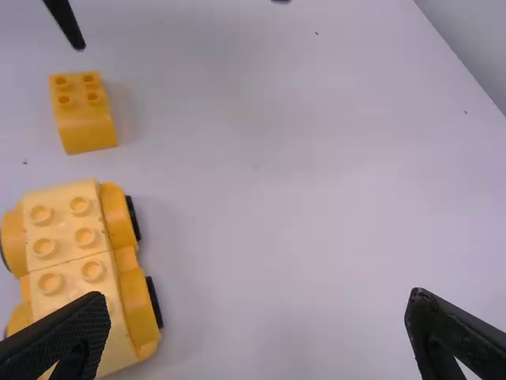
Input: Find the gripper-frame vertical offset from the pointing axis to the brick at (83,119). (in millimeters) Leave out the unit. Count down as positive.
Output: -31
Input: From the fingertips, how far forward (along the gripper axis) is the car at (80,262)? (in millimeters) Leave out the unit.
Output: 37
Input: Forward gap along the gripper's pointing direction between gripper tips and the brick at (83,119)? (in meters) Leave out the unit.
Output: 0.120
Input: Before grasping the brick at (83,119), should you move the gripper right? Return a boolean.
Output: false
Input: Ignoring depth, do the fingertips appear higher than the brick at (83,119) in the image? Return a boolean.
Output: false
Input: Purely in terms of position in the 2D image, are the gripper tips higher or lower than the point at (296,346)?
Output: higher
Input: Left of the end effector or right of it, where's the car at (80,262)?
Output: left
